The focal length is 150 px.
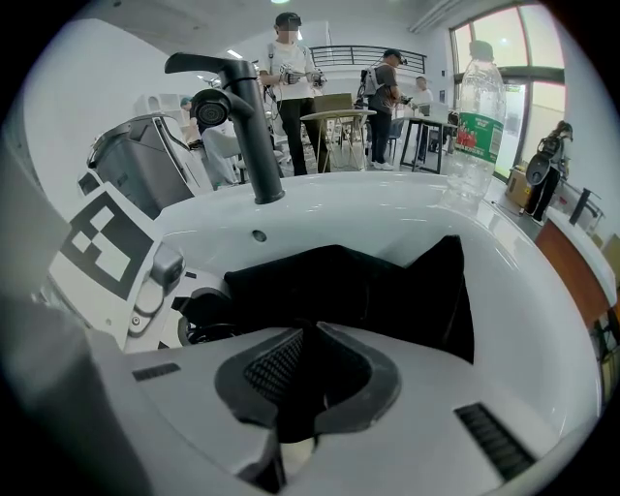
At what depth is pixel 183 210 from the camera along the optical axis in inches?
9.37

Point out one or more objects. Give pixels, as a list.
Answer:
- clear plastic bottle (475, 107)
- black faucet (242, 116)

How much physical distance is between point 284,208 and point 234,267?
0.120 m

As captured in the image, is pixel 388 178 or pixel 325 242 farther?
pixel 388 178

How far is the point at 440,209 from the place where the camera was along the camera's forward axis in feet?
0.451

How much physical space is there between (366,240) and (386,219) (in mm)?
32

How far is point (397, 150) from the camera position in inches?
82.65

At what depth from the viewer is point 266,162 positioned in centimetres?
15.8

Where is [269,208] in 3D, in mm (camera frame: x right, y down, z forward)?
(-55, -51, 179)

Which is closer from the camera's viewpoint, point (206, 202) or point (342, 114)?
point (206, 202)

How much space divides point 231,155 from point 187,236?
3.355 ft

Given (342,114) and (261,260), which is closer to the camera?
(261,260)

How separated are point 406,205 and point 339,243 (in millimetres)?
91

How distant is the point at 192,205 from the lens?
0.242 metres

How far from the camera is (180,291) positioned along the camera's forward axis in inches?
3.95

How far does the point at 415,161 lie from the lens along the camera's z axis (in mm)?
1591

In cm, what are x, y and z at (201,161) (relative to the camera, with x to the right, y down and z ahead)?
(-165.0, -129.5, 165.6)

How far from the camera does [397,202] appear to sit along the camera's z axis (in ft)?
0.505
